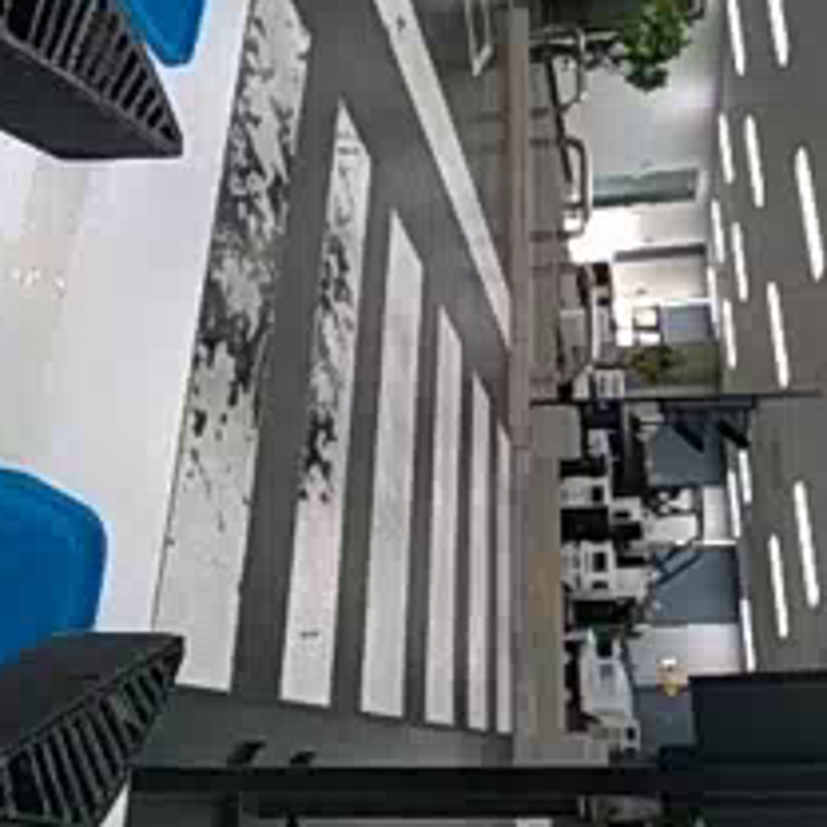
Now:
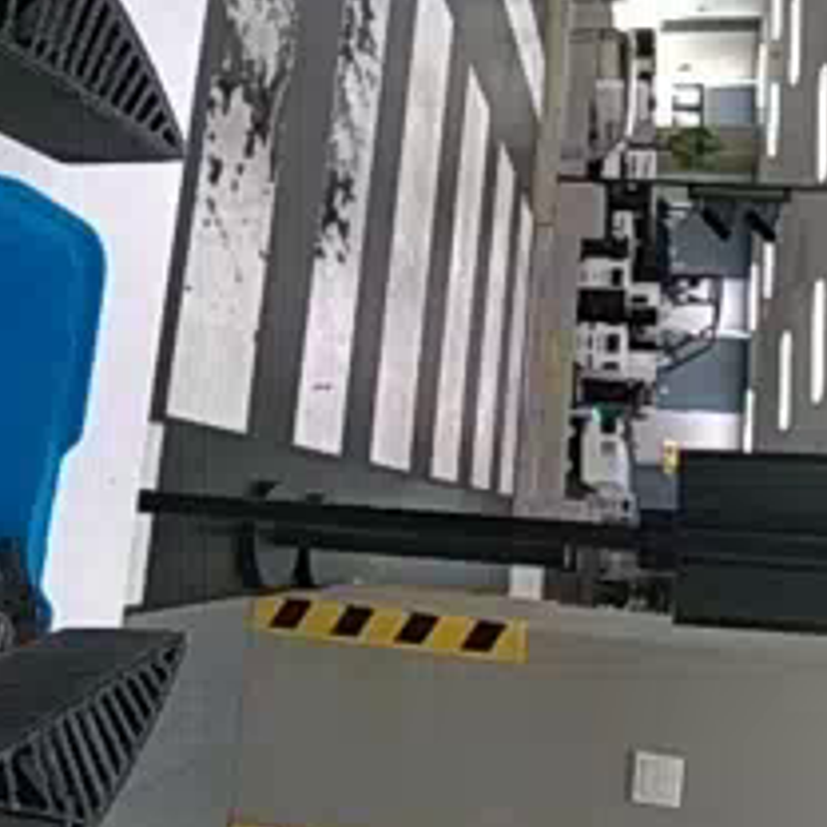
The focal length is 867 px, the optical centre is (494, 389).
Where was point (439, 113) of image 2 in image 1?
[414, 351]
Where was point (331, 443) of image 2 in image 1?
[320, 694]
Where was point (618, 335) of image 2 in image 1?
[604, 553]
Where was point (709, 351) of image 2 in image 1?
[698, 562]
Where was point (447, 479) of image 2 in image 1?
[442, 721]
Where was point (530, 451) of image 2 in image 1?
[527, 684]
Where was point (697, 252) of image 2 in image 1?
[673, 463]
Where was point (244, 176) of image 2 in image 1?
[228, 426]
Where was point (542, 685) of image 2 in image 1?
out of view
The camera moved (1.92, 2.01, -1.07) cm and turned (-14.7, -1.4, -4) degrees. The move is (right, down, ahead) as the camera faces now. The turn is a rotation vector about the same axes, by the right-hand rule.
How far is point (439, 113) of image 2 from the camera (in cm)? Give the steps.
In image 1: (414, 351)
Lens distortion: small
Corrected for the turn = (414, 351) rotated by (14.7, 1.4, 4) degrees = (443, 116)
Disparity in x = 443 - 439 = 4 px, too small to triangulate
Estimated depth ≈ 402.2 cm
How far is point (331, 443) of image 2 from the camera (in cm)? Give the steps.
In image 1: (320, 694)
Lens distortion: small
Corrected for the turn = (320, 694) rotated by (14.7, 1.4, 4) degrees = (338, 448)
Disparity in x = 338 - 331 = 7 px, too small to triangulate
Estimated depth ≈ 299.9 cm
